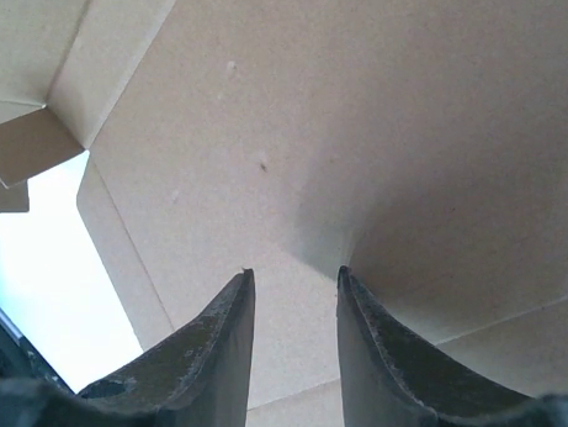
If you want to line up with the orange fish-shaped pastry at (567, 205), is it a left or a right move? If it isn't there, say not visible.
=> not visible
Could you estimate how far the paper box at (465, 115) is from the fingertips of the gripper? Measure in cm. If it isn't there, say not visible.
=> The gap from the gripper tips to the paper box at (465, 115) is around 6.5 cm.
